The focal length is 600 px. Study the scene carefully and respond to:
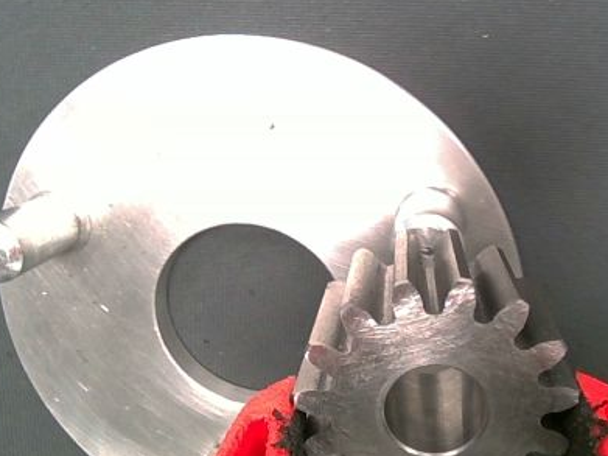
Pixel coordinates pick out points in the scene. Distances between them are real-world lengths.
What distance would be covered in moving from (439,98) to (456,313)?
0.071 metres

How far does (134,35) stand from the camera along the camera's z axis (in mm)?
146

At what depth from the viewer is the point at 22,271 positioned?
0.133 meters

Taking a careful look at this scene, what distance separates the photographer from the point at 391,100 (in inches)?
5.09

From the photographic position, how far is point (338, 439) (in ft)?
0.282

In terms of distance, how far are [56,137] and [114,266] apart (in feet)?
0.108

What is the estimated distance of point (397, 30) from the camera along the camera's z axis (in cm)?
13.3

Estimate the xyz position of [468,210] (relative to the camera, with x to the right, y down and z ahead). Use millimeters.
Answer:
(37, -4, 132)

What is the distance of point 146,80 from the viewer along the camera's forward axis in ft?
0.456

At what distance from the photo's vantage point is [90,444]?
16.9cm

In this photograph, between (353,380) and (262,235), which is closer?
(353,380)

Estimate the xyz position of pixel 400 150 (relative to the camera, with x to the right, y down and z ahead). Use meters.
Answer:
(0.021, -0.017, 0.132)

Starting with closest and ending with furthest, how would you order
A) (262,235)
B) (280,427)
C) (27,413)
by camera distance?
1. (280,427)
2. (262,235)
3. (27,413)

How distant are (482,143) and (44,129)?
10.2cm

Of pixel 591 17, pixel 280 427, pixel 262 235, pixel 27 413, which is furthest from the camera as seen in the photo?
pixel 27 413

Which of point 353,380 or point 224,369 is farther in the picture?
point 224,369

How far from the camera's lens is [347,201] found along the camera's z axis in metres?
0.137

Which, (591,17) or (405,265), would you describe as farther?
(591,17)

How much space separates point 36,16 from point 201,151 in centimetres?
5.2

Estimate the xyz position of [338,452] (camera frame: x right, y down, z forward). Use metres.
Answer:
(0.005, 0.033, 0.087)

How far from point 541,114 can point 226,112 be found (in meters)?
0.071

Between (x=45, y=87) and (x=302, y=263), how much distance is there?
7.5 centimetres

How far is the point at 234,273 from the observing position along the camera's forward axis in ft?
0.505
